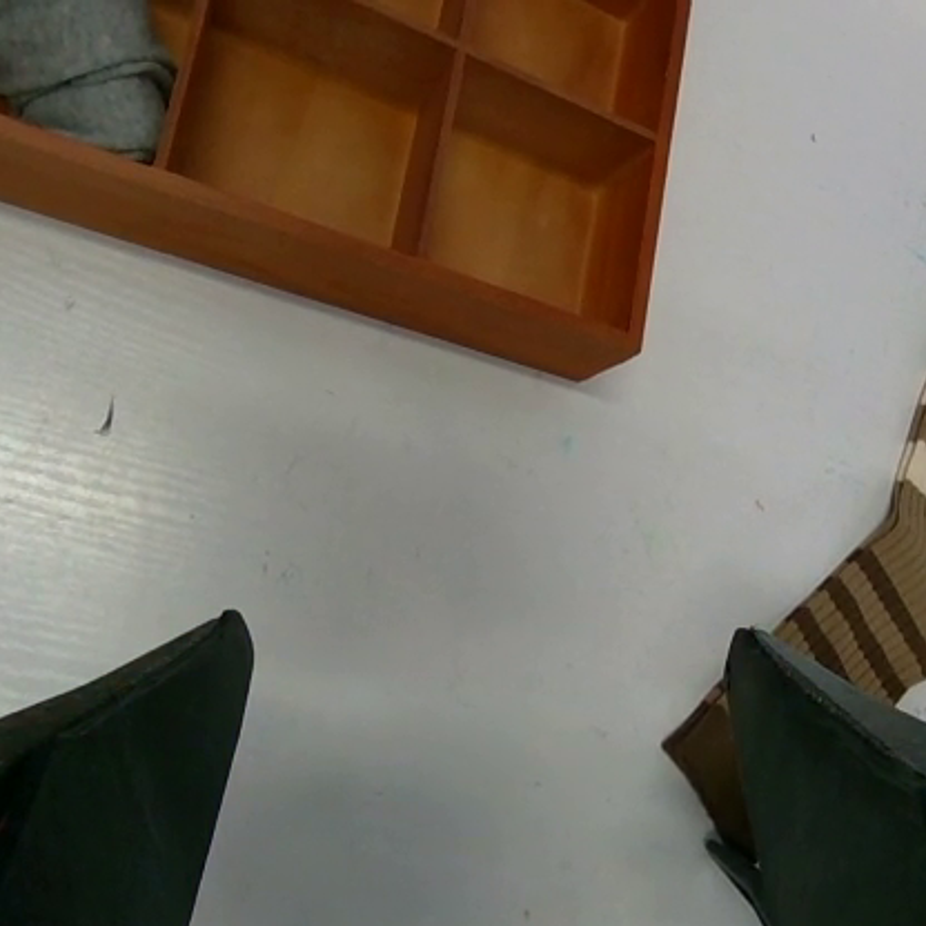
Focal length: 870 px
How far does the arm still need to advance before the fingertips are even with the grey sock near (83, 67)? I'd say 18.7 centimeters.
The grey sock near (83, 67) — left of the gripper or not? yes
